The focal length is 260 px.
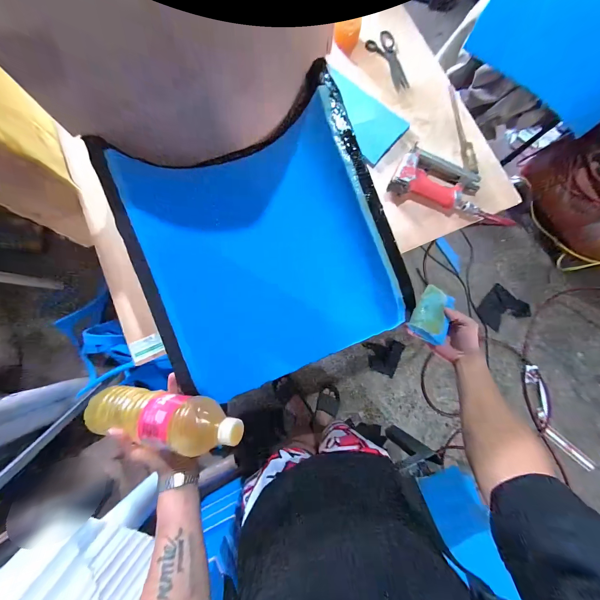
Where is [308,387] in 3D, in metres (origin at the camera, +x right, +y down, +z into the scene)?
(0.039, 0.411, 1.211)

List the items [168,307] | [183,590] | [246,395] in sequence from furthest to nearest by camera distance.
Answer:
[246,395] → [168,307] → [183,590]

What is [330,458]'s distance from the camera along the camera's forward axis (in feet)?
1.862

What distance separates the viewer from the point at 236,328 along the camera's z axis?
0.517m

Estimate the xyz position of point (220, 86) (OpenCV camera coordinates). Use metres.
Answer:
(-0.139, -0.371, 0.448)

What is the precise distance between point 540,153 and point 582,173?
233 millimetres

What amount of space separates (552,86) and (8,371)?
2748mm

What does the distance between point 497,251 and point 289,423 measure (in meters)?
1.324

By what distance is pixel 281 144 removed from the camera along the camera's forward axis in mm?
534

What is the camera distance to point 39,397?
0.990m

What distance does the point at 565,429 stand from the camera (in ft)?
4.097

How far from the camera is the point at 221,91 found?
45.4cm

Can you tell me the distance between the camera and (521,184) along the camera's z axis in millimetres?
1360

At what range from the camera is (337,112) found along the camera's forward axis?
0.487 meters

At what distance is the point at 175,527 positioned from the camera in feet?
1.122

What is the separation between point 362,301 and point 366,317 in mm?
35

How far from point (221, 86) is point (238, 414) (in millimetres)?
1154

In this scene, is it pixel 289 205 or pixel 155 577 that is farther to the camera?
pixel 289 205

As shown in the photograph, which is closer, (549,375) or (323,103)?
(323,103)

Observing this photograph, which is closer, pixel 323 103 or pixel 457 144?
pixel 323 103

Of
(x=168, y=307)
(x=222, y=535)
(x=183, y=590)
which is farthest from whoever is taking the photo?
(x=222, y=535)

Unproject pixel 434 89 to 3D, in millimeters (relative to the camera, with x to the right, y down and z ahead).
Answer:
(358, -561, 689)

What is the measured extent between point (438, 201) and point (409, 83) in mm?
356
